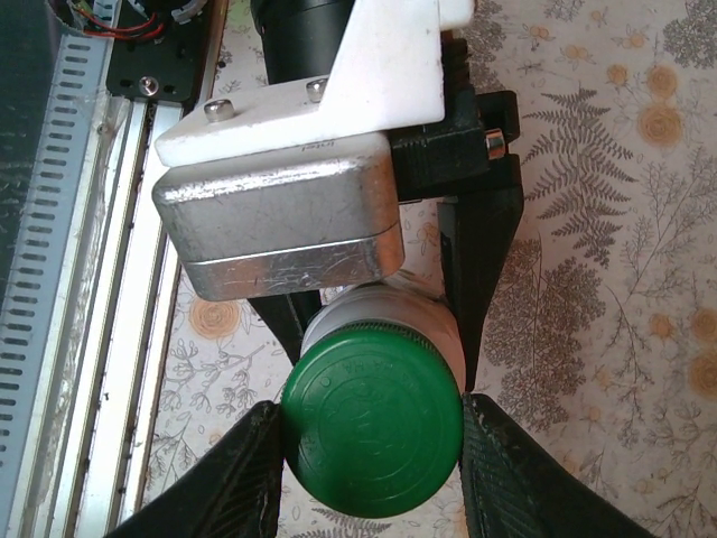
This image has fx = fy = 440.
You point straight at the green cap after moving 1 mm right and 6 mm up.
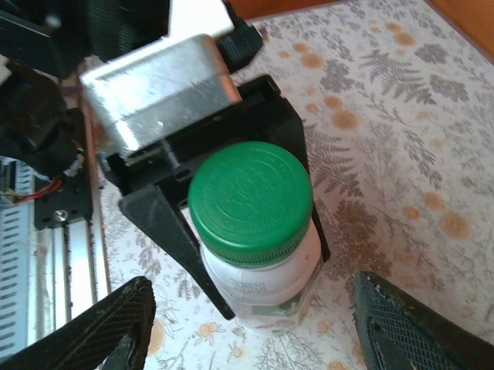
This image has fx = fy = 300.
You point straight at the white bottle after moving 1 mm left and 30 mm up.
